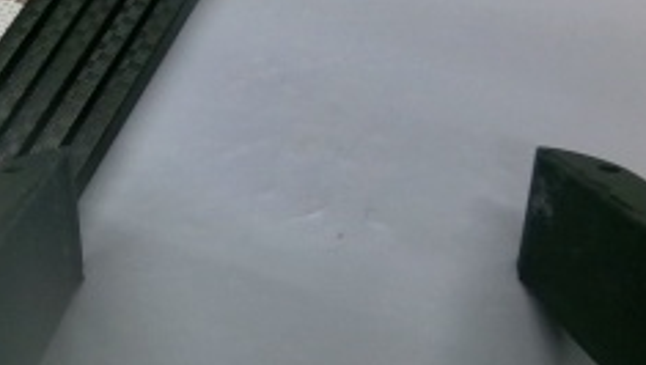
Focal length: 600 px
<question>Report the depth value at the surface at (1, 325). I need it in millimetres.</question>
<answer>Somewhere near 61 millimetres.</answer>
<question>Would you say the pale blue tabletop seen at (432, 23) lies more than 90 millimetres from where the camera is? Return a boolean.</question>
<answer>true</answer>
<question>Could you tell me how far apart the surface at (103, 163) and the surface at (160, 207) really are? I need it in millimetres.</question>
<answer>~14 millimetres</answer>
<question>In this photo, does the surface at (309, 174) lie less than 200 millimetres from the point the shot was taken from? Return a boolean.</question>
<answer>true</answer>
<question>Give an estimate of the distance between the pale blue tabletop seen at (432, 23) and the surface at (1, 325). I need it in millimetres.</question>
<answer>Somewhere around 101 millimetres.</answer>
